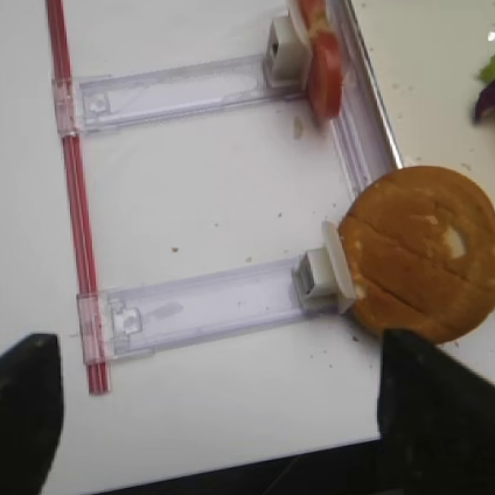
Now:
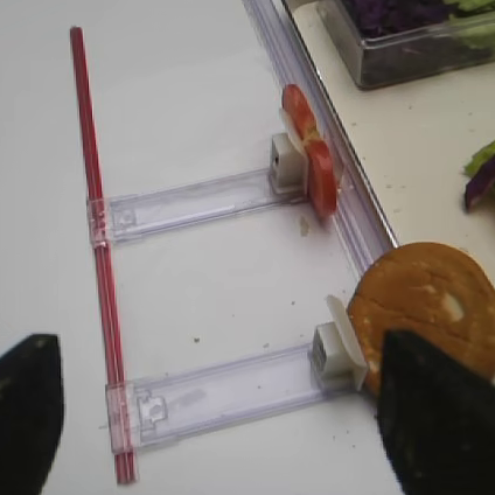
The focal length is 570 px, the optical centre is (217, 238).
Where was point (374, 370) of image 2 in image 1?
[360, 297]
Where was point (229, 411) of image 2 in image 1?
[206, 326]
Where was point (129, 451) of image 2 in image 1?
[101, 362]
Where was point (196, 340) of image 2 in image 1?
[174, 249]
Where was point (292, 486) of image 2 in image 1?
[266, 403]
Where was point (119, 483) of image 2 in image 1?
[92, 394]
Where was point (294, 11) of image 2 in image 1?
out of view
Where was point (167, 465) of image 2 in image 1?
[141, 377]
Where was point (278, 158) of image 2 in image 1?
[277, 46]
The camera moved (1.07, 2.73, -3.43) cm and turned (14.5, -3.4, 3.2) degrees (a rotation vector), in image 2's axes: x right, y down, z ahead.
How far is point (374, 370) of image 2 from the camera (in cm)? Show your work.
In image 1: (360, 297)
Lens distortion: small
With the camera's turn undone = (360, 297) rotated by (-14.5, 3.4, -3.2) degrees = (414, 443)
Shift in y = 443 - 370 = 73 px
Pixels from centre = 443 - 238 = 205 px
Depth = (focal length * move down - pixels from centre * move ahead) / shift = (570 * 2.73 - 205 * (-3.43)) / 73 = (1556.1 - (-703.15)) / 73 = 2259.25 / 73 = 30.9 cm
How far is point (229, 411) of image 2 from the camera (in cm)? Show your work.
In image 1: (206, 326)
Lens distortion: small
With the camera's turn undone = (206, 326) rotated by (-14.5, 3.4, -3.2) degrees = (250, 483)
Shift in y = 483 - 411 = 72 px
Pixels from centre = 483 - 238 = 245 px
Depth = (focal length * move down - pixels from centre * move ahead) / shift = (570 * 2.73 - 245 * (-3.43)) / 72 = (1556.1 - (-840.35)) / 72 = 2396.45 / 72 = 33.3 cm
